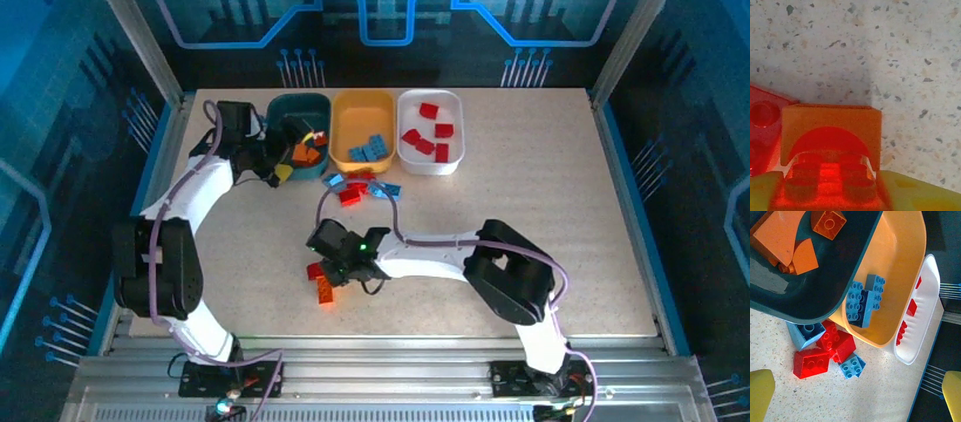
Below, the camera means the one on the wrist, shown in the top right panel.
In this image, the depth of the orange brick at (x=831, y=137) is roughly 8.5 centimeters.
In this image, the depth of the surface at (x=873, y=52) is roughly 11.4 centimeters.
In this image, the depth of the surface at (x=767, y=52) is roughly 11.3 centimeters.
